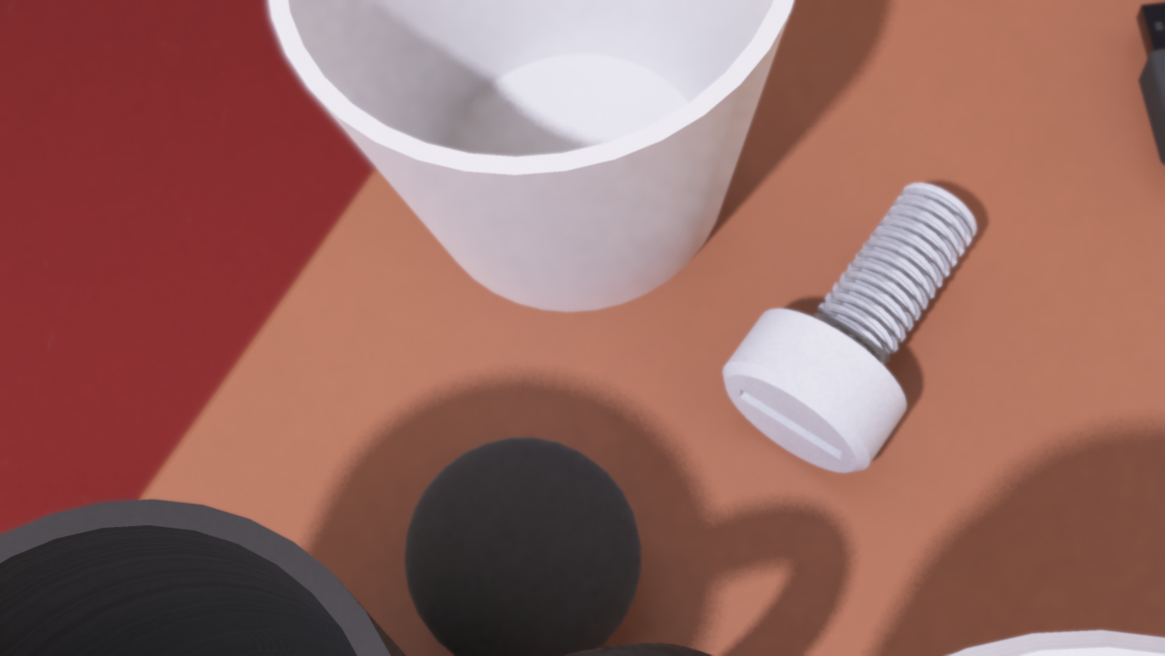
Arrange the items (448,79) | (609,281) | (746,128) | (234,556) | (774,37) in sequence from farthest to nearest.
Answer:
1. (448,79)
2. (609,281)
3. (746,128)
4. (774,37)
5. (234,556)

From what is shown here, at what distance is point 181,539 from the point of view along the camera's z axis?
175mm

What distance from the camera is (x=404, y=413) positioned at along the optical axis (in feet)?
0.970

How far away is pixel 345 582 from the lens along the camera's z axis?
0.928 ft

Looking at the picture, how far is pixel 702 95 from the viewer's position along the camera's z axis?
230 mm

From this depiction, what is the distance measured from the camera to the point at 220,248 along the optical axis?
4.211ft

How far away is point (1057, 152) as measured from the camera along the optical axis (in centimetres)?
30.6

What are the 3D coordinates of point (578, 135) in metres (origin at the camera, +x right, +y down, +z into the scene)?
(-0.001, -0.039, 0.313)

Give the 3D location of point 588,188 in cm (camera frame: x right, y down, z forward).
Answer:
(0.1, -2.1, 23.6)

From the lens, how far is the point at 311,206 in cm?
129.2

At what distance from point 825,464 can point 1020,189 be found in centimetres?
7.2

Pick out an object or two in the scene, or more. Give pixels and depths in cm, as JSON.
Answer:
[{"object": "cup", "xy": [546, 104], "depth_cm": 31.6}, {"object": "bolt", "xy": [839, 354], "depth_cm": 26.0}]

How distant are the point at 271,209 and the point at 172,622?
1116 mm

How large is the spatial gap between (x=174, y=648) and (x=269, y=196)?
1.115 metres

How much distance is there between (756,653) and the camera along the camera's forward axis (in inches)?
10.67

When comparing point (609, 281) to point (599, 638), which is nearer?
point (599, 638)

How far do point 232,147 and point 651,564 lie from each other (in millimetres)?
1106

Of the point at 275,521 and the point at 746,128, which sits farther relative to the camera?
the point at 275,521
